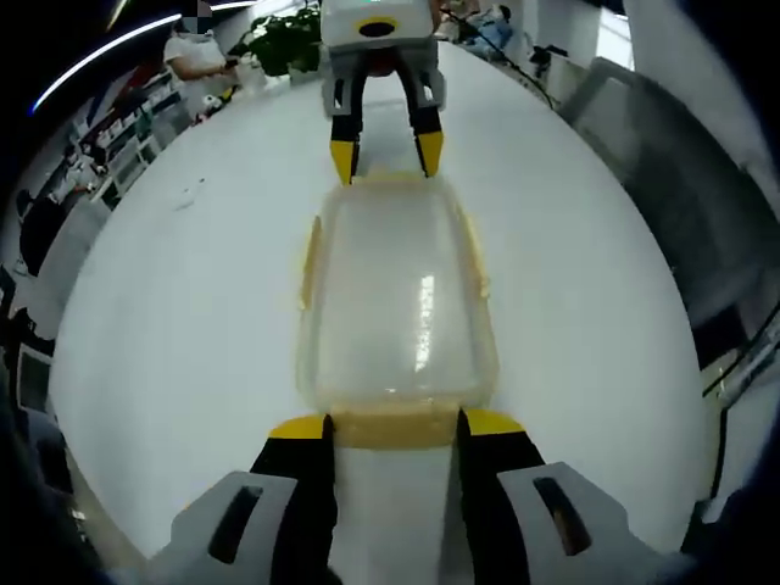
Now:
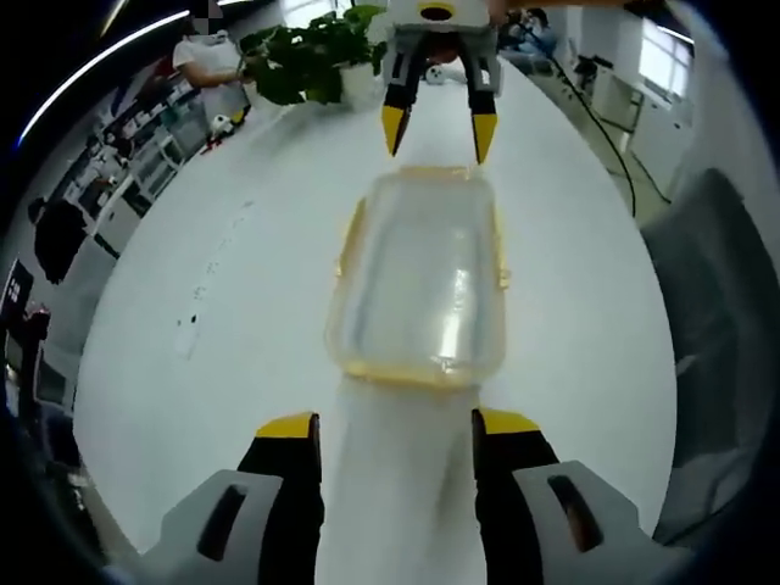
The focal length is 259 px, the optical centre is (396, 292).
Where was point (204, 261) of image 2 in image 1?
[212, 157]
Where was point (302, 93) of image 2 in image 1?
[289, 64]
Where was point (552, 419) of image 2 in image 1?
[496, 160]
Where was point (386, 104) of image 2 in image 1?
moved
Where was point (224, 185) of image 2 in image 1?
[224, 127]
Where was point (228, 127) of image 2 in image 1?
[217, 103]
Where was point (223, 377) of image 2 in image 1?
[228, 191]
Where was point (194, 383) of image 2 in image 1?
[196, 210]
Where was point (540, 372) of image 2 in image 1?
[476, 142]
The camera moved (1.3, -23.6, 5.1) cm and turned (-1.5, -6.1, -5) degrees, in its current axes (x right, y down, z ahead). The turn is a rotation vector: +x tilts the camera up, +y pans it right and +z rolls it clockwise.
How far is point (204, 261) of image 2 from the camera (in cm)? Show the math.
In image 1: (212, 157)
Lens distortion: too large to triangulate
Estimated depth ≈ 31.1 cm
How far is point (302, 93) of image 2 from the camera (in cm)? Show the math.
In image 1: (289, 64)
Lens distortion: too large to triangulate
Estimated depth ≈ 44.4 cm
